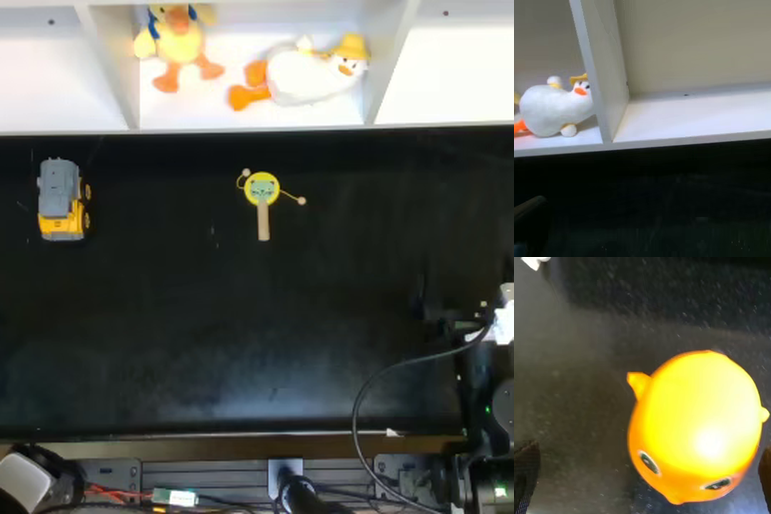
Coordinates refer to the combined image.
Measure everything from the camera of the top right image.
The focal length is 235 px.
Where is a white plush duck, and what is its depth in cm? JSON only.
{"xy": [552, 107], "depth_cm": 32.9}
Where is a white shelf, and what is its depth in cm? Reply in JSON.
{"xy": [755, 107], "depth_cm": 37.1}
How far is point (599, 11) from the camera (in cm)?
31.7
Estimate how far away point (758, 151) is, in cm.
40.2
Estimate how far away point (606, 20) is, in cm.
35.0
